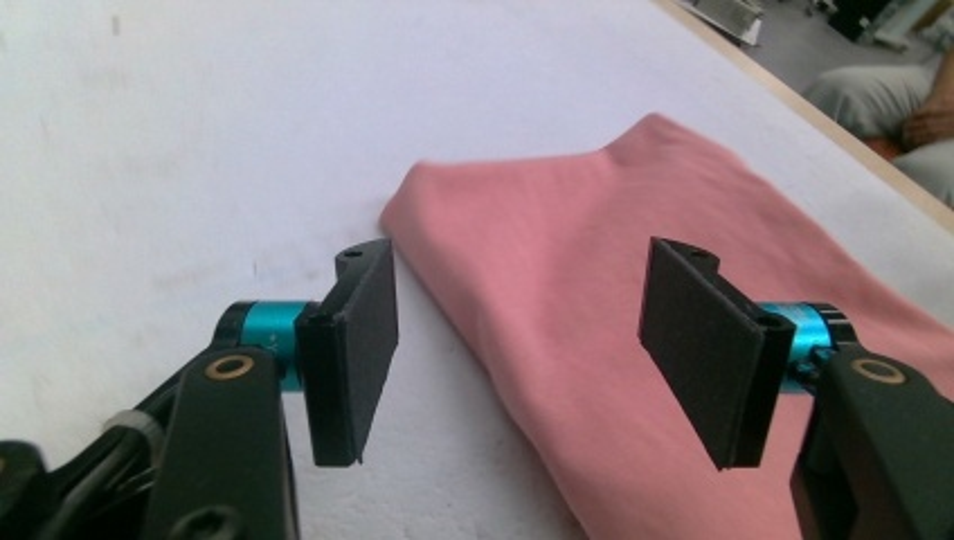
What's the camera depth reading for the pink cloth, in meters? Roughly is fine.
0.19

